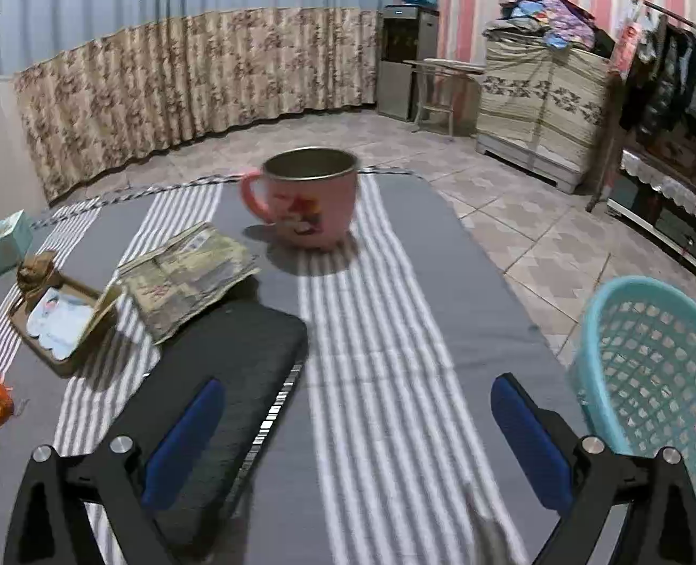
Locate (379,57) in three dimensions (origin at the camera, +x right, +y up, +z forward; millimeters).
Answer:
(262, 1960, 2368)

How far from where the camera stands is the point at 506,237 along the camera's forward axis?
1.162 meters

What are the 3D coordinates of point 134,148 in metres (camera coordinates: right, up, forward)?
(-1.440, 0.890, 1.728)

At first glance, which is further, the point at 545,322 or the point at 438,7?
the point at 438,7

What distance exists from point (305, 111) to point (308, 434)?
2.845 metres

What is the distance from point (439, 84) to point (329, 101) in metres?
0.918

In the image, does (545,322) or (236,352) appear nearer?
(236,352)

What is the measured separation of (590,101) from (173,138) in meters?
2.581

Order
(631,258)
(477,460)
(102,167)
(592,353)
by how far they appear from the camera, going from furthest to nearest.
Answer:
(102,167), (631,258), (592,353), (477,460)

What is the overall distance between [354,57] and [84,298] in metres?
2.831

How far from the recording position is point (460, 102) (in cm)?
211.8

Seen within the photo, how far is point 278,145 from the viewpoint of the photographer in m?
1.880

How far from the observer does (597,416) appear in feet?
0.454

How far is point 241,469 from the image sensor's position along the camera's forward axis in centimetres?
12.8

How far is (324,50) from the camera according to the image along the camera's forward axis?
2.137 m

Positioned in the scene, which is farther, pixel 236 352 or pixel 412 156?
pixel 412 156

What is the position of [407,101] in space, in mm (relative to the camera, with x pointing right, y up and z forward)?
(471, 1461, 2340)

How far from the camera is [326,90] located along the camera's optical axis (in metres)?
2.388

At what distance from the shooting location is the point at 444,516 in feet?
0.392

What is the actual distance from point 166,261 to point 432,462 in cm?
23.3

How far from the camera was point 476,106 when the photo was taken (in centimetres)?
202.8

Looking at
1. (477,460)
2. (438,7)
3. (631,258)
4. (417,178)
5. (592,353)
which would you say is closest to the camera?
(477,460)

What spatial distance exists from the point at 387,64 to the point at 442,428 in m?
2.860
